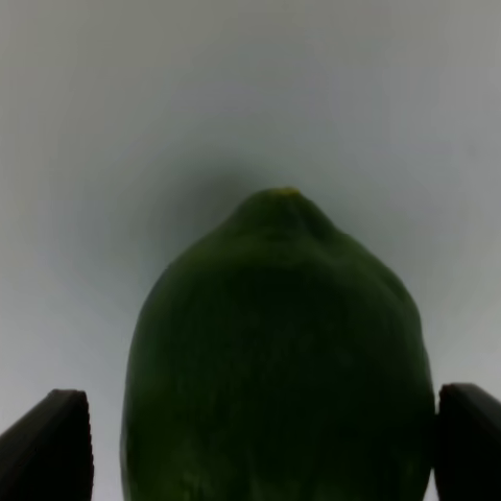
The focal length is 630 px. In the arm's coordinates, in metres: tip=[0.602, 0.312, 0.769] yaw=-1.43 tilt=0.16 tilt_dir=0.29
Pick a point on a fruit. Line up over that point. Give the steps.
Fruit: pixel (279, 365)
Where the gripper would land: (260, 350)
Gap right in the picture ≈ 0.003 m
Gap up in the picture ≈ 0.022 m (measured in the arm's xy plane; from this camera angle, the point appears below the landing spot)
Picture right, in the arm's axes = (cos(yaw), sin(yaw)) = (cos(-1.43), sin(-1.43)) = (0.140, -0.990)
Picture up, in the arm's axes = (-sin(yaw), cos(yaw)) = (0.990, 0.140)
Move = gap right × picture right + gap up × picture up = 0.003 × (0.140, -0.990) + 0.022 × (0.990, 0.140) = (0.022, 0.000) m
New position = tip + move = (0.602, 0.312) + (0.022, 0.000) = (0.624, 0.312) m
Distance to move = √(0.022² + 0.000²) = 0.022 m
Lined up before the move (within 0.02 m)? 0.022 ≥ 0.02, so no
